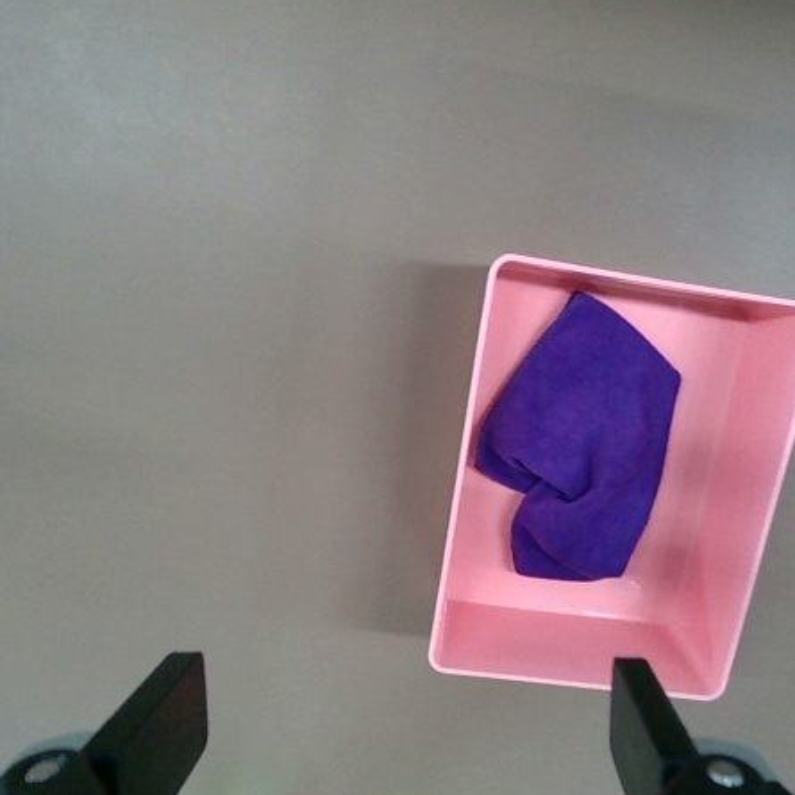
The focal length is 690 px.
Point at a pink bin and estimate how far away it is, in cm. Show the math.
Position in the image: (745, 351)
Edges: (459, 460), (771, 511)
Apparent size = √((771 − 459)² + (511 − 460)²) = 316 px
Real size ≈ 25.2 cm
Depth = focal length × real size ÷ apparent size = 690 × 25.2 ÷ 316 = 55.0 cm
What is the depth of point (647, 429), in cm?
58.1
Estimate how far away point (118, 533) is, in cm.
60.2
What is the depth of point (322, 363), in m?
0.574
